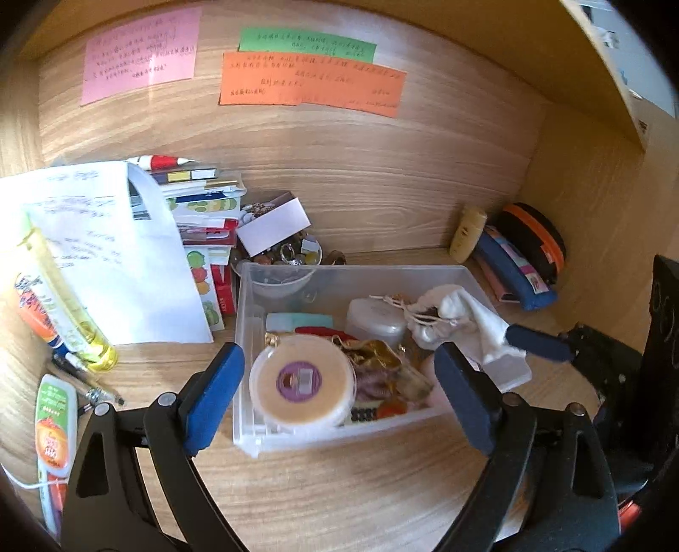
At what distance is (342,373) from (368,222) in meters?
0.267

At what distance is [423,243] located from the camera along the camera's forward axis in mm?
442

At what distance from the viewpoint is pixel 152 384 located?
0.196 meters

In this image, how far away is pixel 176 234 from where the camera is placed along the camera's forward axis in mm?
154

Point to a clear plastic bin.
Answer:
[323,433]

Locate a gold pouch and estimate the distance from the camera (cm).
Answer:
(374,355), 18.4 cm

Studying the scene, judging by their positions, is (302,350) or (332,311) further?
(332,311)

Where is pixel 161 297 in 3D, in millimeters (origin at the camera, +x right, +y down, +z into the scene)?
(-158, 19, 192)

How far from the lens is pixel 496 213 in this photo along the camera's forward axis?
0.441 meters

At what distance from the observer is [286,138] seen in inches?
10.27

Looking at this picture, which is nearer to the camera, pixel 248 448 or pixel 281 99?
pixel 248 448

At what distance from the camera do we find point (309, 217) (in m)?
0.340

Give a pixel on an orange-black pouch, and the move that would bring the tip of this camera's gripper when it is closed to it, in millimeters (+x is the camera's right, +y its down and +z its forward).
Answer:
(539, 242), offset (328, -89, 202)

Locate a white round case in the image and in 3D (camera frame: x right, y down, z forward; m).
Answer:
(376, 319), at (0.035, 0.041, 0.248)

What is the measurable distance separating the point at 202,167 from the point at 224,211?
0.243 feet

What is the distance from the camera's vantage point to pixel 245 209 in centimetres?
27.2

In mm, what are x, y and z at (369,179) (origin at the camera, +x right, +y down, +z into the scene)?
(40, -128, 329)

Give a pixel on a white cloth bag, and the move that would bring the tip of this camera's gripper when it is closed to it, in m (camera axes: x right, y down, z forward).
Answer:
[450,314], offset (0.094, -0.002, 0.074)

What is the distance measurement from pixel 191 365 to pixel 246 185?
0.211 meters

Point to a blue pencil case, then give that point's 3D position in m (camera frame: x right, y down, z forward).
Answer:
(514, 272), at (0.272, -0.006, 0.341)

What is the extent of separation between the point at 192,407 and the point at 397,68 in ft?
1.140

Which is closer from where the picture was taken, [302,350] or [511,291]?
[302,350]

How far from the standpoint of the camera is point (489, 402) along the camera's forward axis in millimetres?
66
